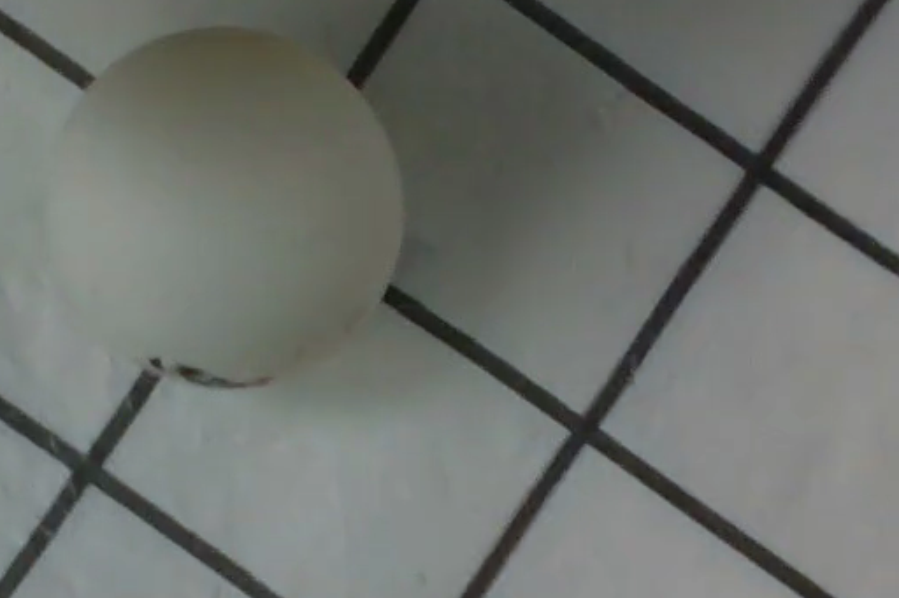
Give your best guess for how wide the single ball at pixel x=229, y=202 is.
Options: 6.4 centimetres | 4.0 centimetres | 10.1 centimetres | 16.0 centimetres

4.0 centimetres

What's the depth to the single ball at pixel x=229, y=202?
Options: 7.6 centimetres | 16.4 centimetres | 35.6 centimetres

16.4 centimetres

